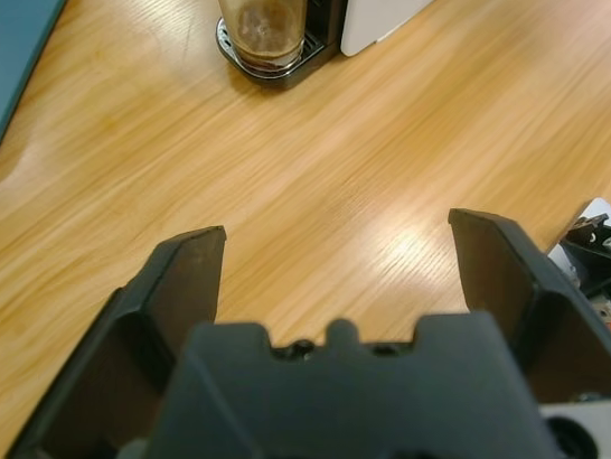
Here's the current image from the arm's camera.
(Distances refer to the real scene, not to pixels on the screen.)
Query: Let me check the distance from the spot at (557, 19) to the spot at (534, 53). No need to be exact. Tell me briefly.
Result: Straight line: 7 cm.
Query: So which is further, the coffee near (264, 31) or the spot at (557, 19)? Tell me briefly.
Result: The spot at (557, 19), it's more distant.
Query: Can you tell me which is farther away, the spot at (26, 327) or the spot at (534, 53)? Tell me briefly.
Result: The spot at (534, 53), it's more distant.
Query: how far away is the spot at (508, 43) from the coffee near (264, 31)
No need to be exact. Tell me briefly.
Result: That's roughly 28 cm.
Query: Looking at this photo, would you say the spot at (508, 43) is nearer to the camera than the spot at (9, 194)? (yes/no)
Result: no
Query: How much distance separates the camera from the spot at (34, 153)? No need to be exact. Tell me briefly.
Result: 31 cm.
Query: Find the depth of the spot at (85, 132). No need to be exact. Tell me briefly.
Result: 31 cm from the camera.
